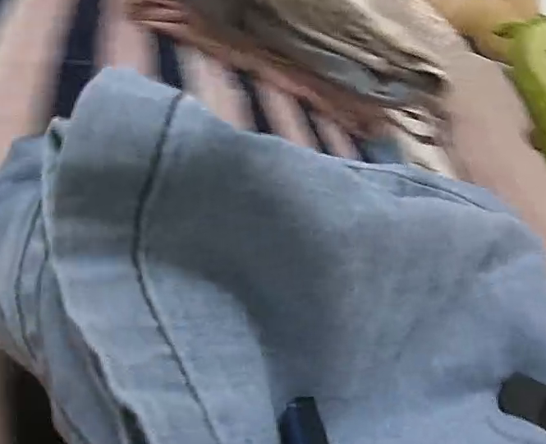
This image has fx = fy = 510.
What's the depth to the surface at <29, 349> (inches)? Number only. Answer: 4.0
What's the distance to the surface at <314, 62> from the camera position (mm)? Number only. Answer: 414
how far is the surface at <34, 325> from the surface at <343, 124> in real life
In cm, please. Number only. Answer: 38.9
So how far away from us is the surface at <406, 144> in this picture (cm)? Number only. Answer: 54.7
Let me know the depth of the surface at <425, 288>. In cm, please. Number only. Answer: 14.3
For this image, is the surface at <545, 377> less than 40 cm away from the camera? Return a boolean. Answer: true
